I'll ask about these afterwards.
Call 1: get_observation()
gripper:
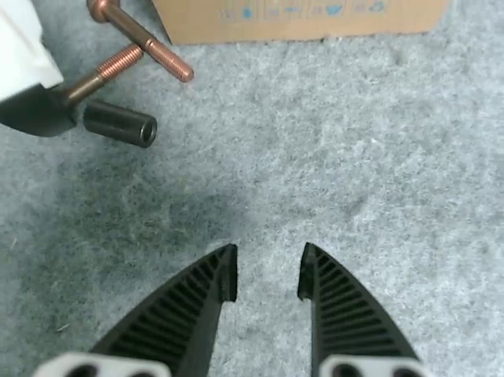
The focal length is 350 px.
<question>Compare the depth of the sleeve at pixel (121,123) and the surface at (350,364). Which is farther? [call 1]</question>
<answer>The sleeve at pixel (121,123).</answer>
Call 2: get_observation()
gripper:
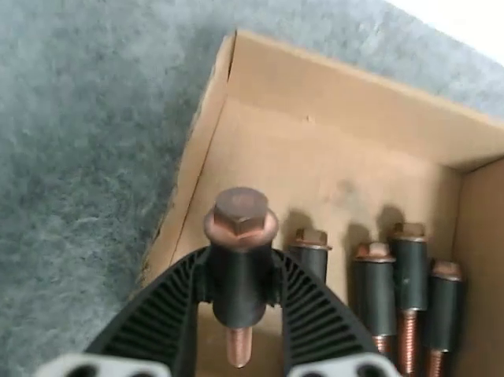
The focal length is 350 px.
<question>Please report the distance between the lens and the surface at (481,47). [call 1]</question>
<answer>~204 millimeters.</answer>
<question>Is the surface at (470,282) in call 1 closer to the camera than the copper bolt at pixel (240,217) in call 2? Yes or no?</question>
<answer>No.</answer>
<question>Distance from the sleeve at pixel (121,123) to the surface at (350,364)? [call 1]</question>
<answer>~164 millimeters.</answer>
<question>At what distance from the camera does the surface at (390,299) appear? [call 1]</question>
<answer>~176 millimeters.</answer>
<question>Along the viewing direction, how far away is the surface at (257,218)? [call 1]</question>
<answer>~186 millimeters.</answer>
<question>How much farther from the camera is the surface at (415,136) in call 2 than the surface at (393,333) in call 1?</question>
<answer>107 millimeters.</answer>
